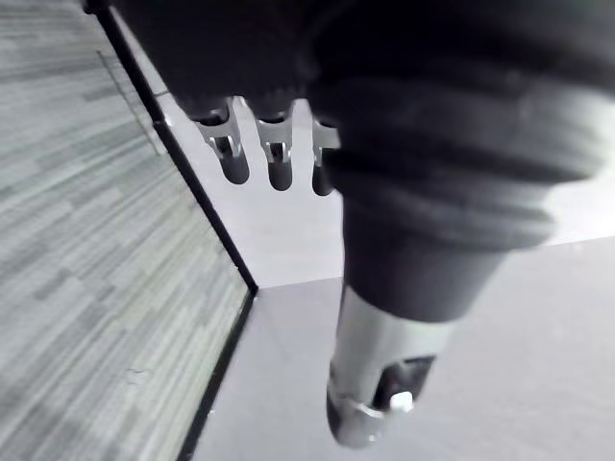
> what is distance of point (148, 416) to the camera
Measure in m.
About 0.721 metres.
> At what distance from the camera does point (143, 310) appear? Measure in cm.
76.1 centimetres, roughly.
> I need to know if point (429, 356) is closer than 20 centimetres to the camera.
yes
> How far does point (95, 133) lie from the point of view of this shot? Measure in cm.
Roughly 72.6 centimetres from the viewpoint.
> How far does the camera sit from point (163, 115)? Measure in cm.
I'd estimate 91.5 centimetres.
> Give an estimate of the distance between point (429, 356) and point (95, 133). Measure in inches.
My estimate is 35.7 inches.
